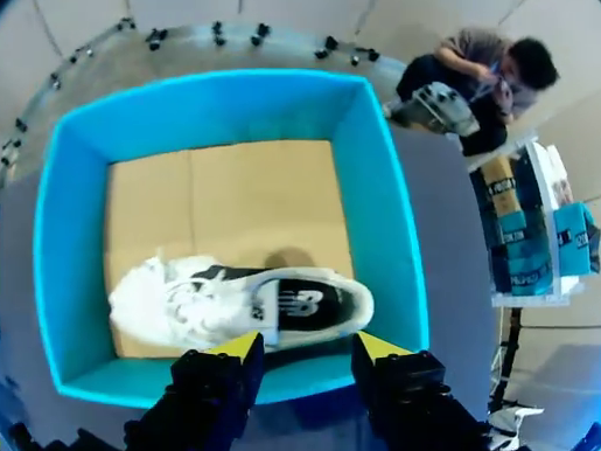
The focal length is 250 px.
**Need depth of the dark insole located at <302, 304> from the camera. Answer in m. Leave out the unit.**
0.262

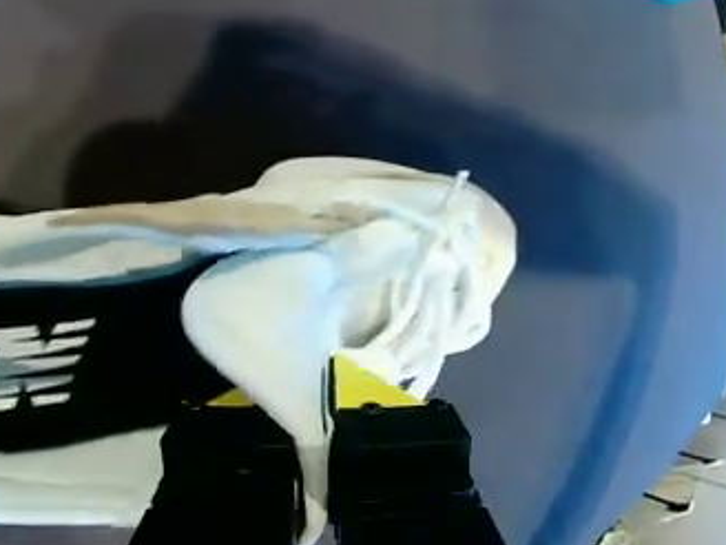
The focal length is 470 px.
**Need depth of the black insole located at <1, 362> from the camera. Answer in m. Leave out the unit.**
0.122

